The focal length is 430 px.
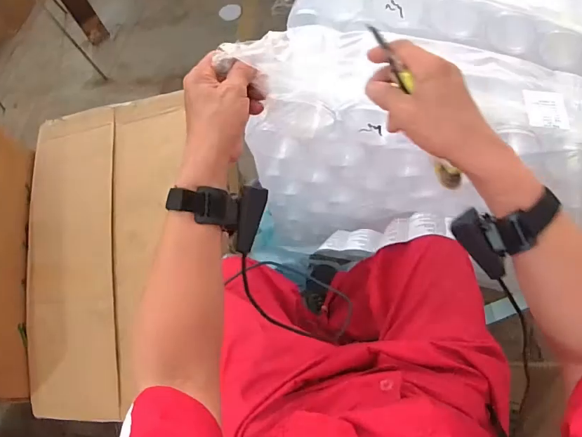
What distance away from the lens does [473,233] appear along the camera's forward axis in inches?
14.91

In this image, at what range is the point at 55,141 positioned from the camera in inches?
35.39

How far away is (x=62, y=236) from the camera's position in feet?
2.742

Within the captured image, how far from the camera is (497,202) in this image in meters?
0.344

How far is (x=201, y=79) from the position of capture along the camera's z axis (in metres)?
0.426

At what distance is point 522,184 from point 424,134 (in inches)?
3.80

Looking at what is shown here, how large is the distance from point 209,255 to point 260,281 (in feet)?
1.066

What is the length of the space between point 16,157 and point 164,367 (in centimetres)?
77.6

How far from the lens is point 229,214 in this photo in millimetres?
433

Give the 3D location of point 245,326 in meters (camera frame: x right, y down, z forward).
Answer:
(-0.068, 0.160, 0.629)

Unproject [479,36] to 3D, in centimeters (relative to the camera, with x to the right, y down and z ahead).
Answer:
(28.0, -27.3, 56.2)

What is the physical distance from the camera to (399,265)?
697mm

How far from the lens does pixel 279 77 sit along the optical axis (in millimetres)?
470

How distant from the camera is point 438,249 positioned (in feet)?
2.058

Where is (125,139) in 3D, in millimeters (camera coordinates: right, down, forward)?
(-371, -176, 910)
